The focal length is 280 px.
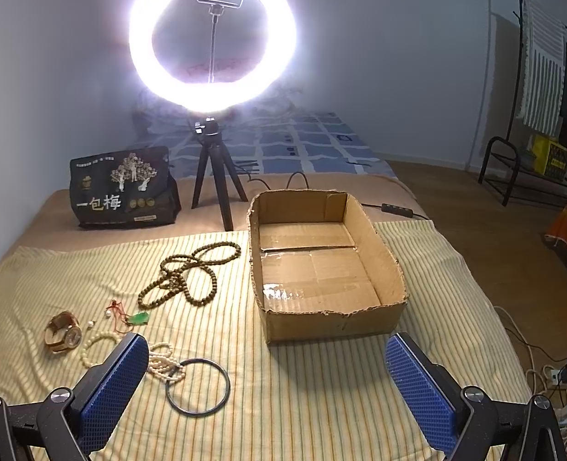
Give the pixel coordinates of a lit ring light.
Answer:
[212,37]

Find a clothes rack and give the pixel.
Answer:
(557, 99)

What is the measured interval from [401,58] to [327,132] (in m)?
0.909

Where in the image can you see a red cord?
[124,319]

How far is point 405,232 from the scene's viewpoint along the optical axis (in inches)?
19.40

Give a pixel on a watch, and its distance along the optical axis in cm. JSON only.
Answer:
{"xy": [63, 332], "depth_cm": 28.6}

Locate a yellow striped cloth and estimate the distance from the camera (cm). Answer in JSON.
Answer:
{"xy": [319, 430], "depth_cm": 22.0}

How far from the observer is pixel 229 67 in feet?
1.307

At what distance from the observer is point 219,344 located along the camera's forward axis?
302 mm

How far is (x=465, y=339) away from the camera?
30.1 cm

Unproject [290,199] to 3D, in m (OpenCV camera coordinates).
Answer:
(0.012, -0.054, 0.483)

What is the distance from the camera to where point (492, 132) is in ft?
5.377

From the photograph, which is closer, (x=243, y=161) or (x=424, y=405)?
(x=424, y=405)

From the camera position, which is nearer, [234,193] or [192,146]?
[234,193]

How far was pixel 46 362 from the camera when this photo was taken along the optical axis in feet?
0.793

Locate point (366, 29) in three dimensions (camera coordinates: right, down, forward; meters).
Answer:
(0.514, -1.222, 1.334)

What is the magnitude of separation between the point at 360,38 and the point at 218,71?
1.450 meters

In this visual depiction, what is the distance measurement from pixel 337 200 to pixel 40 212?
2.462ft

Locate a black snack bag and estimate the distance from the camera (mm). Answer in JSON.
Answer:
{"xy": [122, 189], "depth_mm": 478}

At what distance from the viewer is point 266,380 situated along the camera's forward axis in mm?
266

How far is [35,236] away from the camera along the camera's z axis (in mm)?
471

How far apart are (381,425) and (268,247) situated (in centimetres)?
30.3

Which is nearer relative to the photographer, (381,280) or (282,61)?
(381,280)
